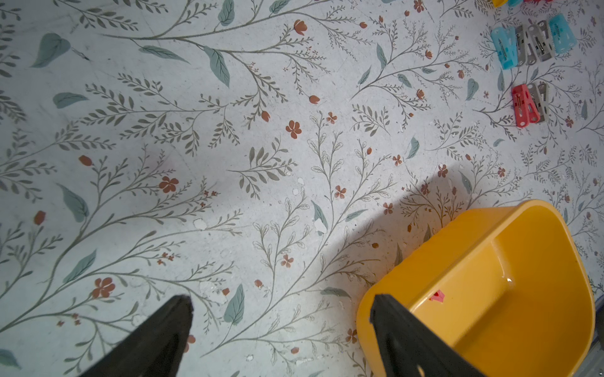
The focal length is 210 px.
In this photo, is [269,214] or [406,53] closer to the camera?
[269,214]

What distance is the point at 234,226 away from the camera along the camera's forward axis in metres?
0.20

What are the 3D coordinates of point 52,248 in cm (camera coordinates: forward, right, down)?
(16.6, -18.9, 4.6)

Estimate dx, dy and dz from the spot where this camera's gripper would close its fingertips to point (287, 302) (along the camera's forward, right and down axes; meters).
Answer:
(0.116, -0.005, 0.058)

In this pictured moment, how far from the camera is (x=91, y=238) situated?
17.3cm

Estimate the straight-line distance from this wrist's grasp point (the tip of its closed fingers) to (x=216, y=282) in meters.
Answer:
0.13

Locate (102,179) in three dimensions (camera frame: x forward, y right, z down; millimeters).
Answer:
(178, -159, -5)

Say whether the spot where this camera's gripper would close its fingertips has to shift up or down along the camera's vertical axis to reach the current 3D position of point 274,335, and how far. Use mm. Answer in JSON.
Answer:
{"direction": "down", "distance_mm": 84}

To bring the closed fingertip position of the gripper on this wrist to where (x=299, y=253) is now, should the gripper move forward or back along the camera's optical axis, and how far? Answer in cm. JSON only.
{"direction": "forward", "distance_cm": 12.2}

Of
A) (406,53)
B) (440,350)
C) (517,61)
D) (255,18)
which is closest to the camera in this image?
(440,350)

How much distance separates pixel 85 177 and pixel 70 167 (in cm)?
1.3

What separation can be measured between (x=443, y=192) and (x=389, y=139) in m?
0.10

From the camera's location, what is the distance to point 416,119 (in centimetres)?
26.6

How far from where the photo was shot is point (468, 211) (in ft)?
0.85

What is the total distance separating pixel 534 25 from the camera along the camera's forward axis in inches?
13.14

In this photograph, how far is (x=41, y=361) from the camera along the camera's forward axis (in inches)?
6.30

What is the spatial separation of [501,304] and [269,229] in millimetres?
323

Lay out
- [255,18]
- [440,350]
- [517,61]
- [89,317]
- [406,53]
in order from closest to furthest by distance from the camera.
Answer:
[440,350] → [89,317] → [255,18] → [406,53] → [517,61]

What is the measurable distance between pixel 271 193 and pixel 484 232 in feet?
0.69

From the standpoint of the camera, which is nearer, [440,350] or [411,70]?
[440,350]

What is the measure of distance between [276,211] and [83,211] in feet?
0.53

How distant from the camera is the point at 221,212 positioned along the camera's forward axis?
201 millimetres

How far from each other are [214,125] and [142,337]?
0.17 meters

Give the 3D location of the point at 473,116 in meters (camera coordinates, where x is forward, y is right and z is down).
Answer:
(0.292, 0.252, -0.091)

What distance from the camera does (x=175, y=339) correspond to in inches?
3.18

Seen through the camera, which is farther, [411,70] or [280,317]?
[411,70]

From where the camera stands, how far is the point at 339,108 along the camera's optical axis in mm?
240
